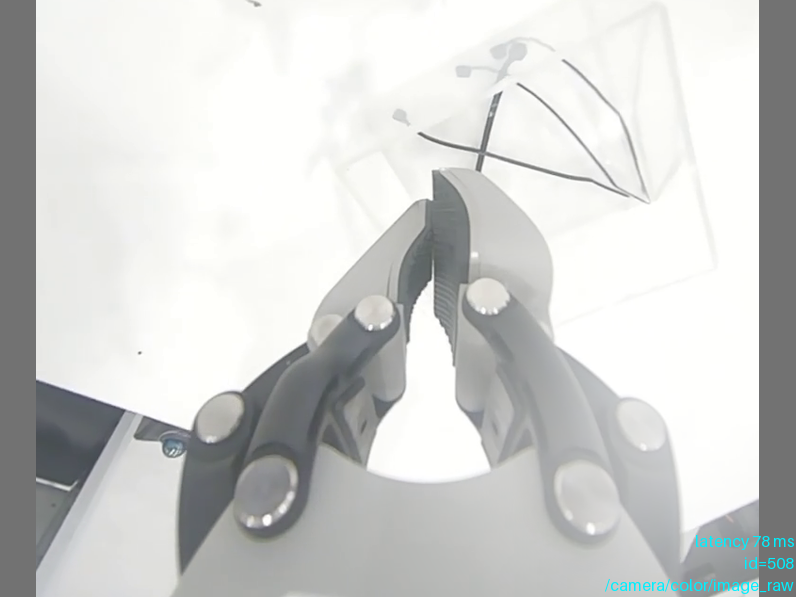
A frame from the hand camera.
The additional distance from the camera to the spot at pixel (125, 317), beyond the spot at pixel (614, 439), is 146 mm.
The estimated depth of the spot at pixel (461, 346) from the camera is 92 mm.
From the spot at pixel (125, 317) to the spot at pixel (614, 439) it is 220 mm.
